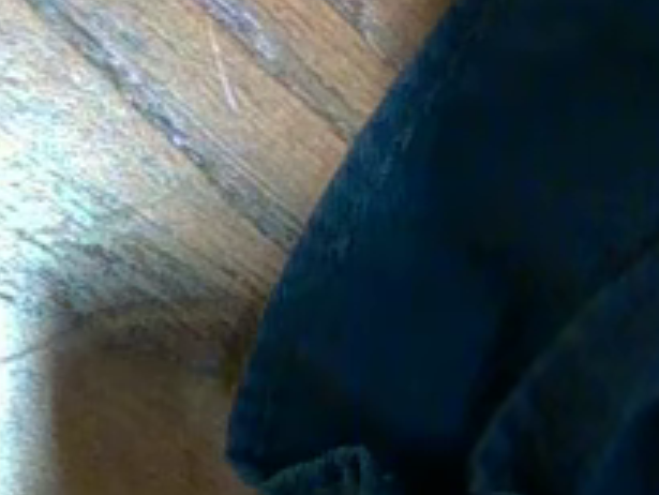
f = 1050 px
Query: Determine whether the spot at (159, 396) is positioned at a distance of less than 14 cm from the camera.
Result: yes
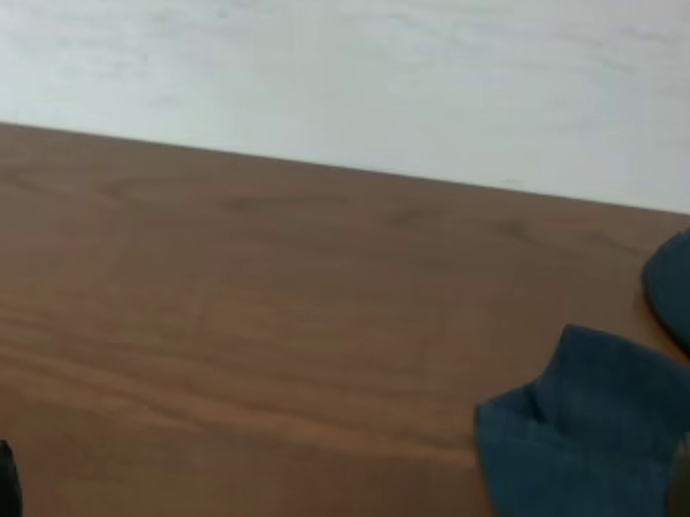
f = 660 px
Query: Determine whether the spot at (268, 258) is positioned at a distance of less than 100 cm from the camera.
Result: yes
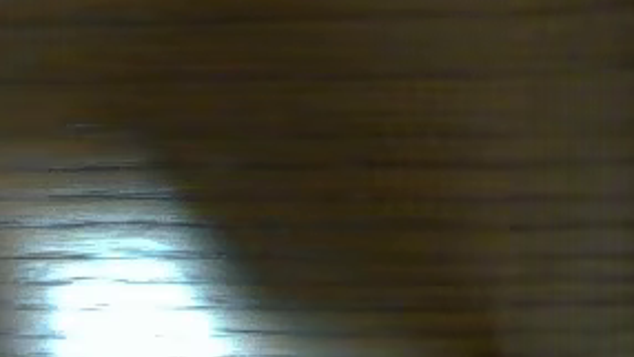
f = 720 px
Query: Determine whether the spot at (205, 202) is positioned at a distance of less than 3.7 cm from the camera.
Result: no
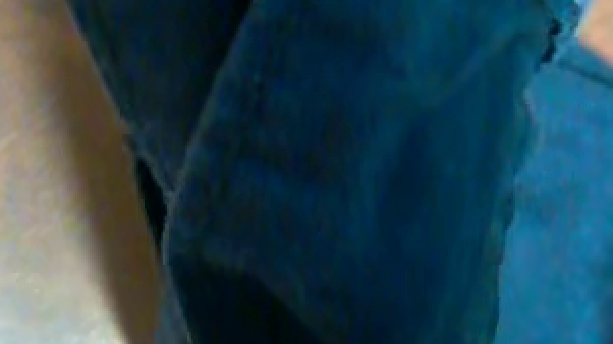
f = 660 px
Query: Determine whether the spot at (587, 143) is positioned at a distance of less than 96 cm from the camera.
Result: yes
